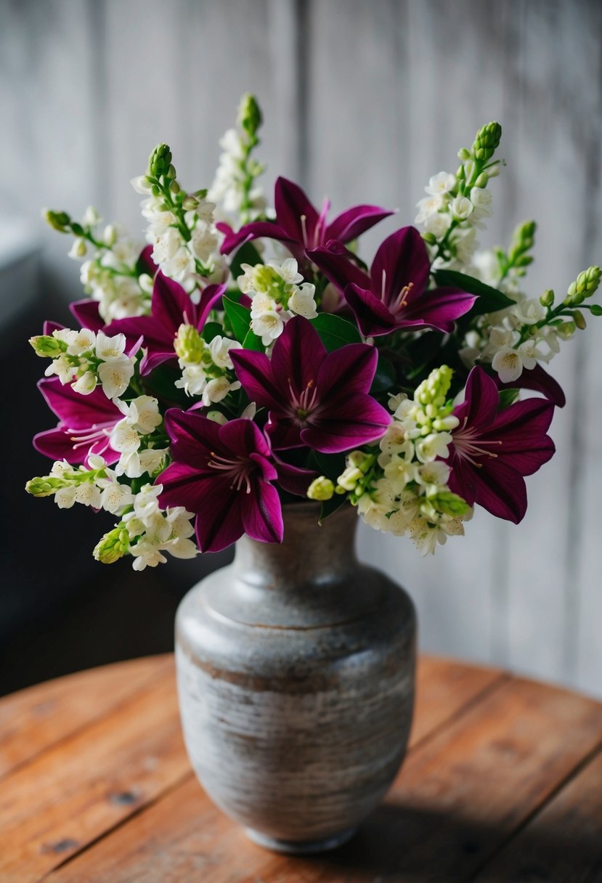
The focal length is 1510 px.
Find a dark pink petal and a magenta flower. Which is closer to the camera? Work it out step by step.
Dark pink petal: at (347, 425), depth ≈ 99.7 cm
Magenta flower: at (303, 224), depth ≈ 110.7 cm
Compare the depths: 99.7 < 110.7
Closer to the camera: dark pink petal
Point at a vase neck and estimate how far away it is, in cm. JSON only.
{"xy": [300, 550], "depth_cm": 110.9}
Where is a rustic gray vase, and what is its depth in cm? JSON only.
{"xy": [298, 683], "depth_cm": 108.7}
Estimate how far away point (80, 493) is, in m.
1.009
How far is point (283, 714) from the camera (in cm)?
109.2
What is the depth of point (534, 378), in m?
1.074
